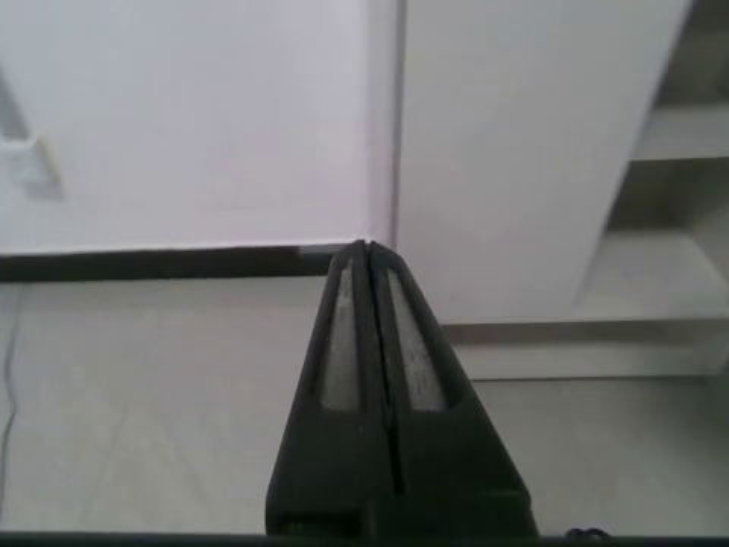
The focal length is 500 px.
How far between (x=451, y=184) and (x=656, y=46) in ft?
0.642

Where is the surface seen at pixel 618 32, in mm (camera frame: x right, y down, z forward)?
(202, -193, 409)

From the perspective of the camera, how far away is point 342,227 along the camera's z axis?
31.04 inches

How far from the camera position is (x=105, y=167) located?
702 millimetres

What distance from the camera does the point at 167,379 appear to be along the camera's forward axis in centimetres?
69.0

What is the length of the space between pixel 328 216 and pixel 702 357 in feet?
1.900

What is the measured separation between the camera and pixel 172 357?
0.715 metres

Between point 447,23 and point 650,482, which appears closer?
point 447,23

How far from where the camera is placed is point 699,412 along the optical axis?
2.245ft

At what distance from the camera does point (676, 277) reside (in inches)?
26.45

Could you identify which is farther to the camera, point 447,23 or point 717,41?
point 717,41

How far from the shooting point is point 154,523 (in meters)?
0.555

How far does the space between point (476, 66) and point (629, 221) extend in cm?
45.1

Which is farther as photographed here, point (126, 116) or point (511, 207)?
point (126, 116)

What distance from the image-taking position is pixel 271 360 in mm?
715

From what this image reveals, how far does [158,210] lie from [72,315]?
0.751 feet

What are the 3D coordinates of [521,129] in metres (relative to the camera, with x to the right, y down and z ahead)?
(0.140, -0.129, 0.457)

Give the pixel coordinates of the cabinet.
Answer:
[527,137]
